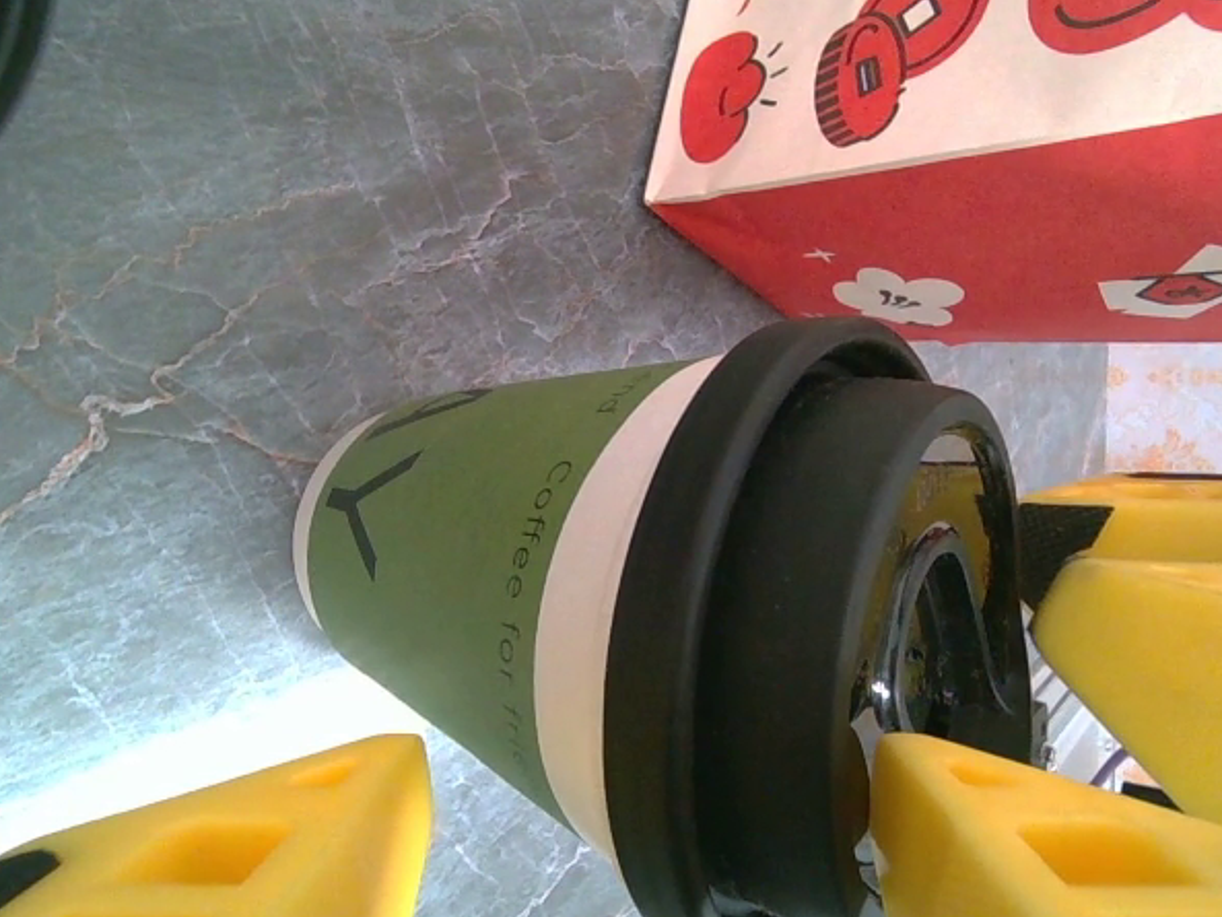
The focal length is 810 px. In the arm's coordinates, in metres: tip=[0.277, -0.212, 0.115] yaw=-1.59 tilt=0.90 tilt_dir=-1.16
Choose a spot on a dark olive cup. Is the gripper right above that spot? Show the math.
Dark olive cup: at (481, 573)
Spot straight below the gripper: (645, 771)
Gap right in the image ≈ -0.005 m
Gap up in the image ≈ 0.021 m
Image right, in the arm's axes = (cos(yaw), sin(yaw)) = (cos(-1.59), sin(-1.59)) = (-0.019, -1.000)
Image up, in the arm's axes = (-sin(yaw), cos(yaw)) = (1.000, -0.019)
Move = gap right · image right + gap up · image up = -0.005 · (-0.019, -1.000) + 0.021 · (1.000, -0.019) = (0.021, 0.005) m
Goal = tip + move = (0.277, -0.212) + (0.021, 0.005) = (0.298, -0.207) m
Length of the move = √(0.021² + 0.005²) = 0.022 m
Lined up (within 0.02 m)? 0.022 ≥ 0.02, so no
